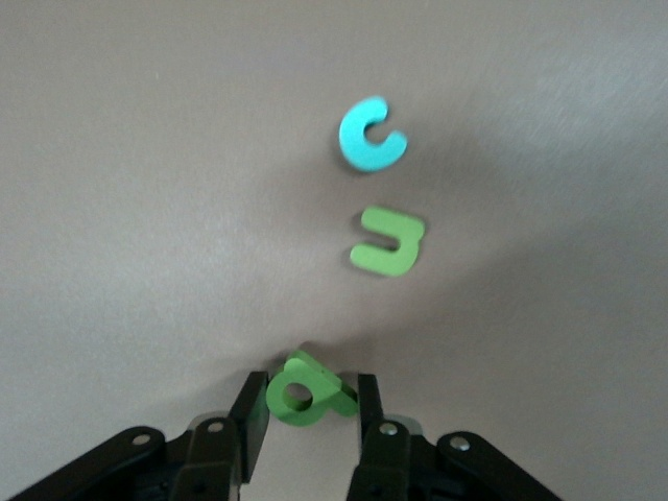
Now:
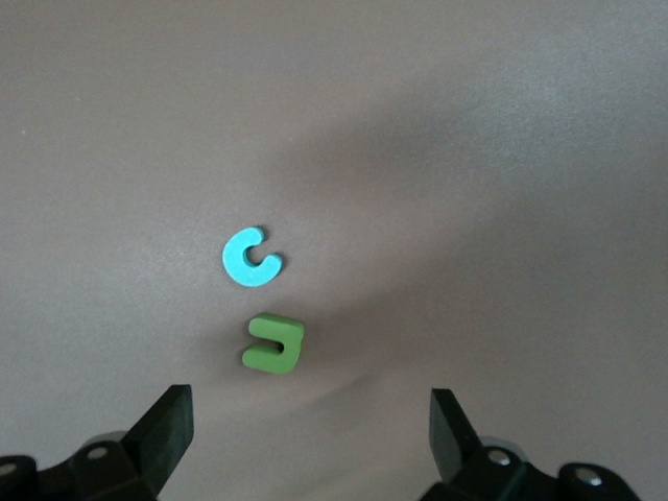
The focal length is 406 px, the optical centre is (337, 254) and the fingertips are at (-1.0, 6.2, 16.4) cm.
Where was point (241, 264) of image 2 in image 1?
[359, 143]
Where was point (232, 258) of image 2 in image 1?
[349, 135]
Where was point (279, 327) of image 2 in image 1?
[396, 220]
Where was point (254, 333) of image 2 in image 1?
[367, 226]
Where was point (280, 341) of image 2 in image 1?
[397, 236]
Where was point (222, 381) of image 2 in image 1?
[322, 283]
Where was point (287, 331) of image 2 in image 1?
[406, 226]
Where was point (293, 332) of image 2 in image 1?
[413, 227]
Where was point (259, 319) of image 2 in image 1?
[374, 210]
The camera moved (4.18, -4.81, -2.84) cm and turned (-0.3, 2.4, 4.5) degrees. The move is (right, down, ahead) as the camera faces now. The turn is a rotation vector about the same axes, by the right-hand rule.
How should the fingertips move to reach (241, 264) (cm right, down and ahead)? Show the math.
Same point in image 1: (359, 143)
Lens distortion: small
Corrected for the turn = (359, 143) rotated by (0.3, -2.4, -4.5) degrees = (333, 140)
Shift in y = 140 − 264 = -124 px
Pixels from centre = 140 − 254 = -114 px
Depth = (focal length × move down − pixels from centre × move ahead) / shift = (406 × (-4.81) − (-114) × (-2.84)) / (-124) = (-1952.86 − 323.76) / (-124) = -2276.62 / (-124) = 18.4 cm
Right of the camera = (x − centre x) × depth / focal length = (241 − 337) × 18.4 / 406 = -4.4 cm
Down from the camera = (y − centre y) × depth / focal length = (264 − 254) × 18.4 / 406 = 0.5 cm
Offset = (right, down, depth) − fingertips = (-4.4, 0.5, 18.4) − (-1.0, 6.2, 16.4) = (-3.4, -5.7, 2.0) cm
Between the fingers? no
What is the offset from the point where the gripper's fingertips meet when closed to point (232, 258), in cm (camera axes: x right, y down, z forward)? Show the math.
Same point in image 1: (349, 135)
Lens distortion: small
Corrected for the turn = (349, 135) rotated by (0.3, -2.4, -4.5) degrees = (323, 133)
Shift in y = 133 − 258 = -125 px
Pixels from centre = 133 − 254 = -121 px
Depth = (focal length × move down − pixels from centre × move ahead) / shift = (406 × (-4.81) − (-121) × (-2.84)) / (-125) = (-1952.86 − 343.64) / (-125) = -2296.5 / (-125) = 18.4 cm
Right of the camera = (x − centre x) × depth / focal length = (232 − 337) × 18.4 / 406 = -4.8 cm
Down from the camera = (y − centre y) × depth / focal length = (258 − 254) × 18.4 / 406 = 0.2 cm
Offset = (right, down, depth) − fingertips = (-4.8, 0.2, 18.4) − (-1.0, 6.2, 16.4) = (-3.8, -6.0, 2.0) cm
Between the fingers? no
